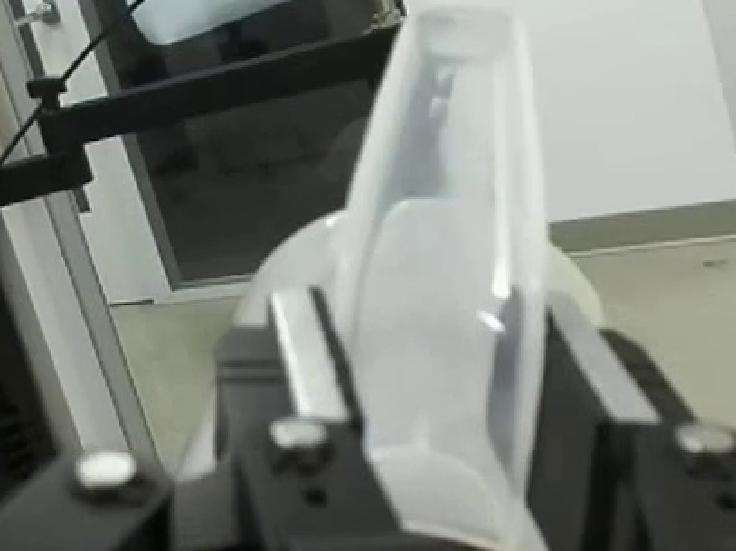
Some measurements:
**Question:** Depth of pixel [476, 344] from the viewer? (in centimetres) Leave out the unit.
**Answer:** 17

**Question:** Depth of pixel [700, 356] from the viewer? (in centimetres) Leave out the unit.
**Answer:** 292

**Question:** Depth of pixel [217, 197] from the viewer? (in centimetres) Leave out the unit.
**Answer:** 372

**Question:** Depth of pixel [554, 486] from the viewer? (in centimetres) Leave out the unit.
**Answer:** 16

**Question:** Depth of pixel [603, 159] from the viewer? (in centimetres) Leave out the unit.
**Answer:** 318

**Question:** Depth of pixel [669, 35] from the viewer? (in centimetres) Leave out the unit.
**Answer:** 303

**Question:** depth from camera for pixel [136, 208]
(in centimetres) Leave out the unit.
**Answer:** 377

